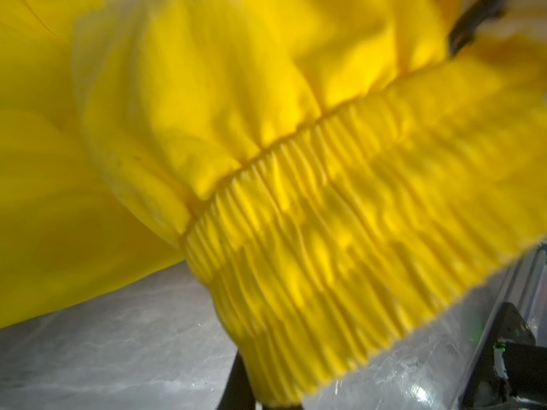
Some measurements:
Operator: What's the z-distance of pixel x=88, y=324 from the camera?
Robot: The distance from the camera to pixel x=88, y=324 is 0.17 m.
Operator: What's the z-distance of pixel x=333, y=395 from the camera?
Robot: The distance from the camera to pixel x=333, y=395 is 0.23 m.
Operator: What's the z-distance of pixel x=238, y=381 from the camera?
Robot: The distance from the camera to pixel x=238, y=381 is 0.06 m.
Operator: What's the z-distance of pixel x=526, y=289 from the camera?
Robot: The distance from the camera to pixel x=526, y=289 is 0.45 m.
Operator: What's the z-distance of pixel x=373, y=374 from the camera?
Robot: The distance from the camera to pixel x=373, y=374 is 0.26 m.
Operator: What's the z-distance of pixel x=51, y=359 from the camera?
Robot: The distance from the camera to pixel x=51, y=359 is 0.15 m.
